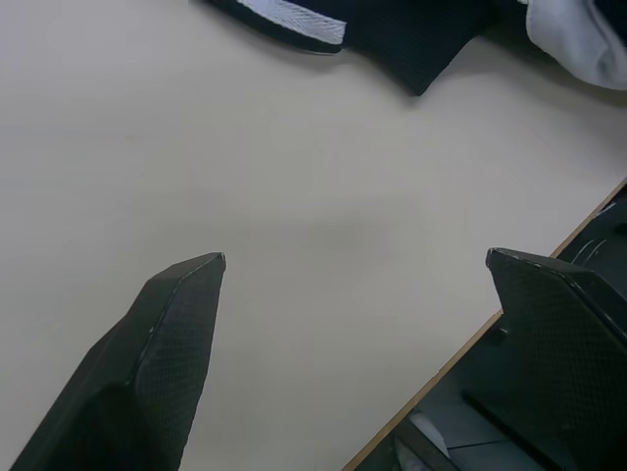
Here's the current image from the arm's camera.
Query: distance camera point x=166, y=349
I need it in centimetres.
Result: 6.5 centimetres
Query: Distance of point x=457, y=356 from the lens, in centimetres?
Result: 14.4 centimetres
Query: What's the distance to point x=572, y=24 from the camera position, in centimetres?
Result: 16.1 centimetres
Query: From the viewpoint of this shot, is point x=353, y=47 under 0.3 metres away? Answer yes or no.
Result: Yes
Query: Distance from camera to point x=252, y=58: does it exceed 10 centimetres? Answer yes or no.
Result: Yes
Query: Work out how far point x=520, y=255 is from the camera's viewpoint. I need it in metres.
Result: 0.089 metres
